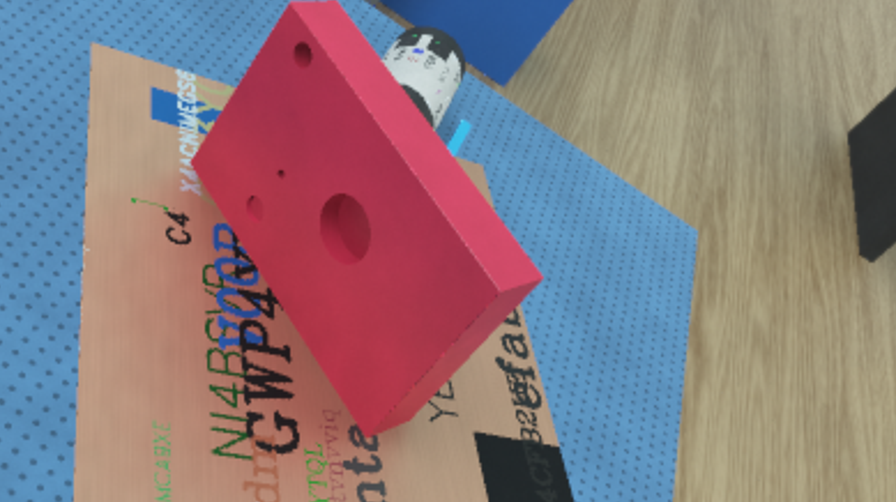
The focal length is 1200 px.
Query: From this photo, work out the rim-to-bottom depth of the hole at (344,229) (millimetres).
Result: 14
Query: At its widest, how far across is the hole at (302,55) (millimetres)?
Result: 15
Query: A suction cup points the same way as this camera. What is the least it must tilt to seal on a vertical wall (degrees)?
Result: 36
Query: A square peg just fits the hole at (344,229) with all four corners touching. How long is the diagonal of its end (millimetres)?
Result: 40
